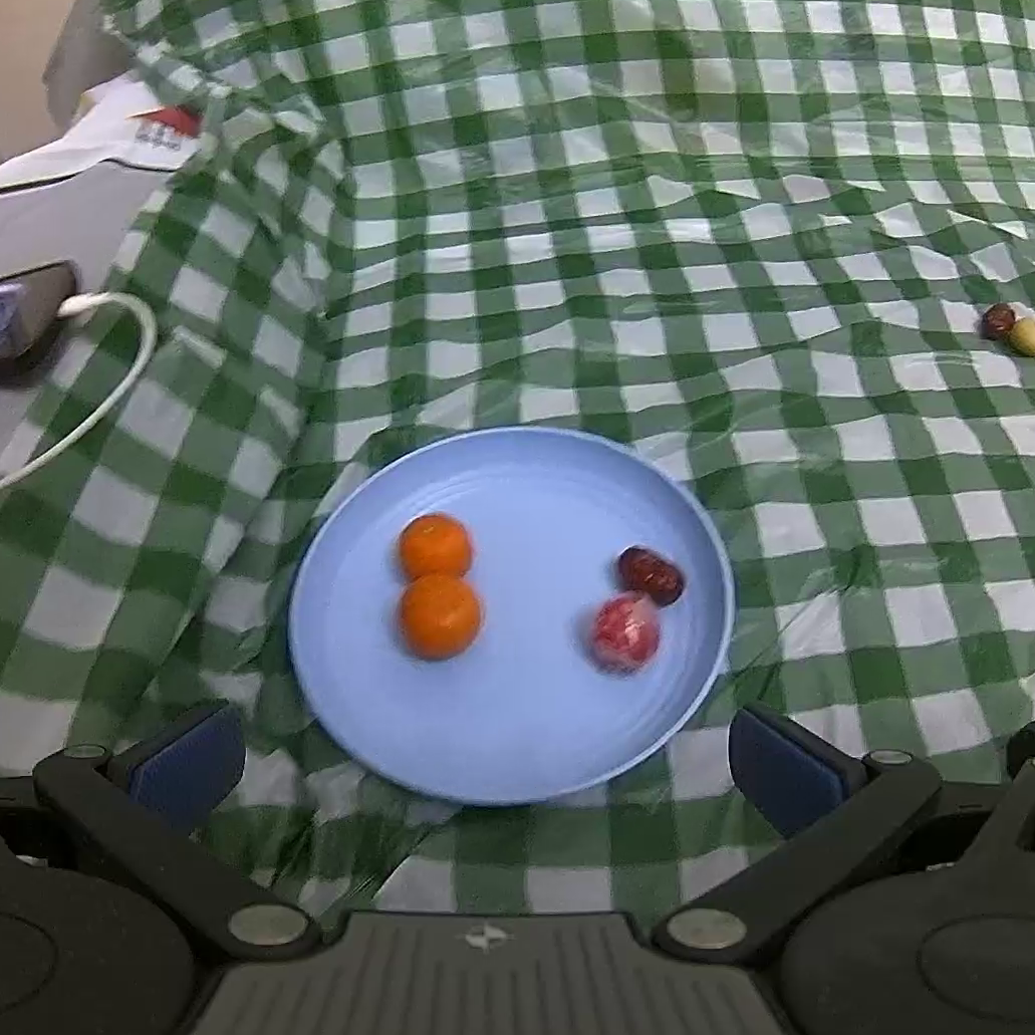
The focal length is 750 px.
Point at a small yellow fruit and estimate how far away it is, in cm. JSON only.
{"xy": [1024, 338], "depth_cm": 41.2}
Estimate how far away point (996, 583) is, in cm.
32.3
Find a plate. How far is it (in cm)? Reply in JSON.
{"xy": [516, 719], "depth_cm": 31.7}
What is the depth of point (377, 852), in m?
0.271
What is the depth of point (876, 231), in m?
0.502
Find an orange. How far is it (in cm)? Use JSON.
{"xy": [439, 610], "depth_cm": 32.7}
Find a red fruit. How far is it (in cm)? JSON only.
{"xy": [627, 624], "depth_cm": 31.2}
